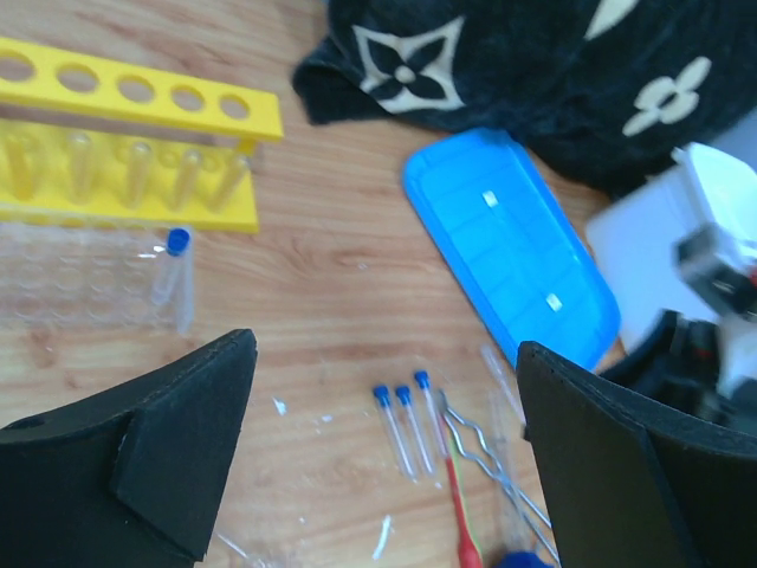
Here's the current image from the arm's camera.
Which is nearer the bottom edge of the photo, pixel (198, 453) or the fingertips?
pixel (198, 453)
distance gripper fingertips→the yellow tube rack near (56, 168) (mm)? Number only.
313
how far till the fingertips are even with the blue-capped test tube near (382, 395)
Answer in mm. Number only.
111
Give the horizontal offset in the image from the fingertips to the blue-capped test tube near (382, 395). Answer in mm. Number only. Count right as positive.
-5
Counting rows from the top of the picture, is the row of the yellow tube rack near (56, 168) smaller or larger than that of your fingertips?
smaller
